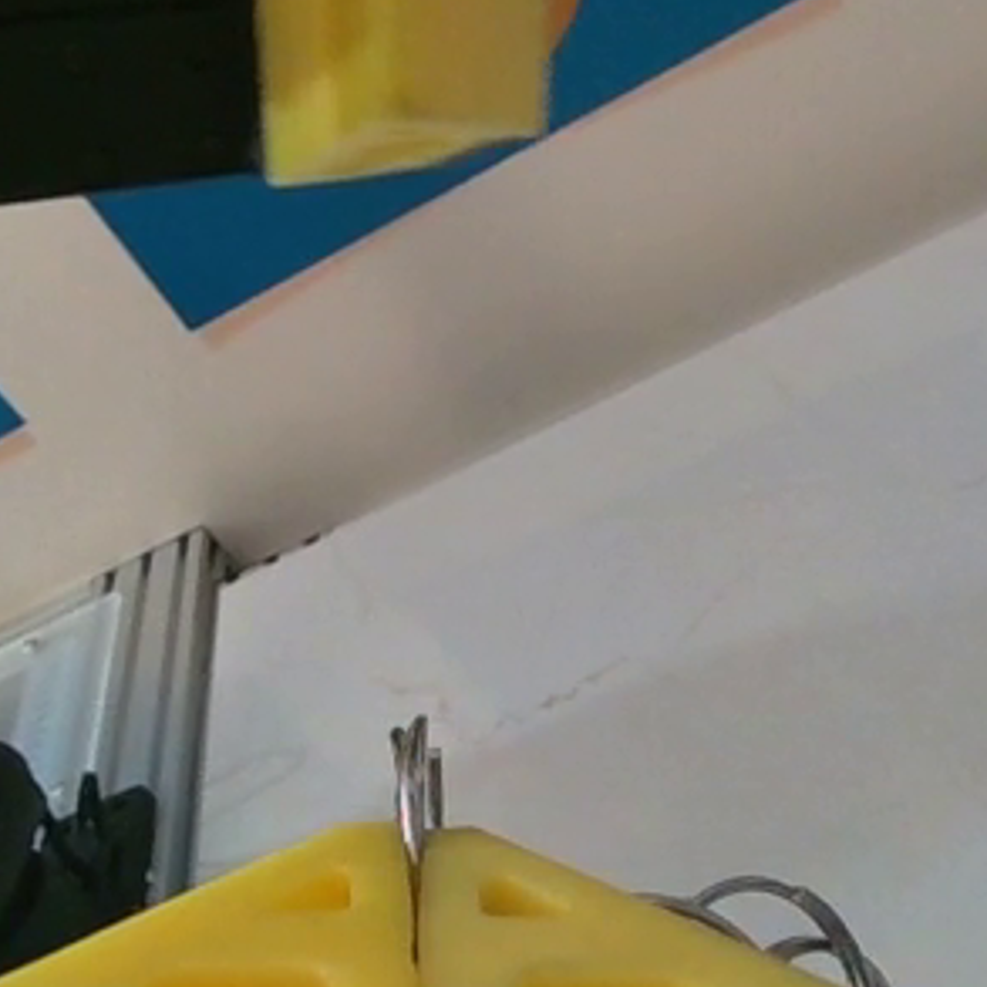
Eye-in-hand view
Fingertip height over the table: 35.8 cm.
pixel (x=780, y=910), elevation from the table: 0.0 cm.
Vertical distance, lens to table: 43.0 cm.
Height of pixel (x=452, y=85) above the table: 39.0 cm.
